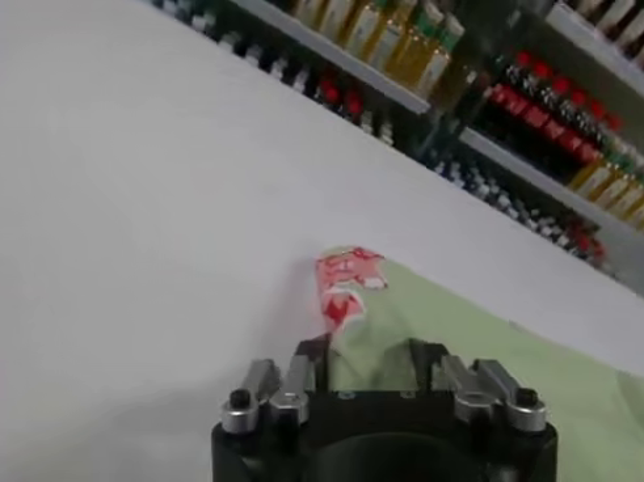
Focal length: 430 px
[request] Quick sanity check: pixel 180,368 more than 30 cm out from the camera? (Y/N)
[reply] N.
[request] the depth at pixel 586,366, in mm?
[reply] 360 mm.
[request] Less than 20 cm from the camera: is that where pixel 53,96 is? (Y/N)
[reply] N.
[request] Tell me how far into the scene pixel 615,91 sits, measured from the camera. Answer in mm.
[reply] 1440 mm.
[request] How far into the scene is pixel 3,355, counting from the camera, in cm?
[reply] 16.4 cm.
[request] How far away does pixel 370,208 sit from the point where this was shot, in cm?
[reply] 38.5 cm.
